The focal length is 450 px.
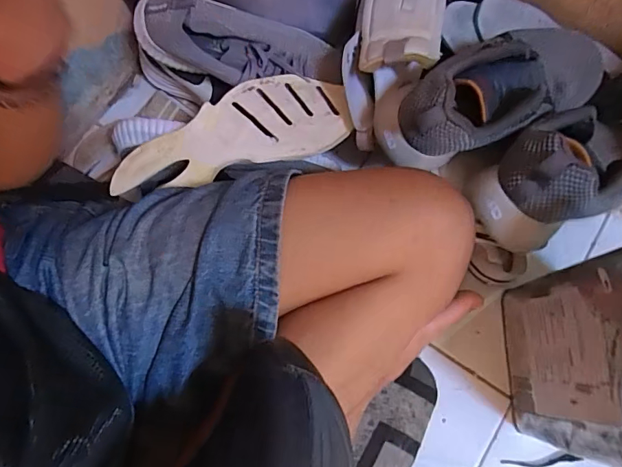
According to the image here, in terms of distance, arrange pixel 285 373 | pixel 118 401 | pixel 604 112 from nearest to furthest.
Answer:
1. pixel 285 373
2. pixel 118 401
3. pixel 604 112

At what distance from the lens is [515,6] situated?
589mm

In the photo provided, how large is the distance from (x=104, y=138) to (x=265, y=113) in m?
0.240

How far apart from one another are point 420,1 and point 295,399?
444mm

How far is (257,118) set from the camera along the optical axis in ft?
1.654

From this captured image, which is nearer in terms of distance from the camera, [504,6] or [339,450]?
[339,450]

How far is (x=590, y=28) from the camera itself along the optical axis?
2.035 ft

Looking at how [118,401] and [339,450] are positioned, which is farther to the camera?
[118,401]

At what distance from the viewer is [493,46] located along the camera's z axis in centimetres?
43.9

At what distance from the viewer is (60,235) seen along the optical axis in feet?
1.345

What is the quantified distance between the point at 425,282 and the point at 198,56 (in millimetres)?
349

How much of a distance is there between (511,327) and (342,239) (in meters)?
0.281

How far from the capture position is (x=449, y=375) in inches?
20.87

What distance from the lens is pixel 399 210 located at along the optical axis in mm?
354

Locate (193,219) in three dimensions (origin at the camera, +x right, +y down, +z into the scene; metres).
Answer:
(-0.103, -0.013, 0.391)

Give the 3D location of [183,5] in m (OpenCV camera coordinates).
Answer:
(-0.136, -0.243, 0.469)

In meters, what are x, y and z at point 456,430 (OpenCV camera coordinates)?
(0.163, 0.221, 0.511)

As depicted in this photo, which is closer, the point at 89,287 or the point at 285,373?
the point at 285,373

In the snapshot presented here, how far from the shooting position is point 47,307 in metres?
0.374

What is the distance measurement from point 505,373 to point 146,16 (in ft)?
1.891

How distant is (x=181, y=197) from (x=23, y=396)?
0.202 metres

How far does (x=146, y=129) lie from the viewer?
20.03 inches

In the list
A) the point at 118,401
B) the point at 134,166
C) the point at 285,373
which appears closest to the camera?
the point at 285,373
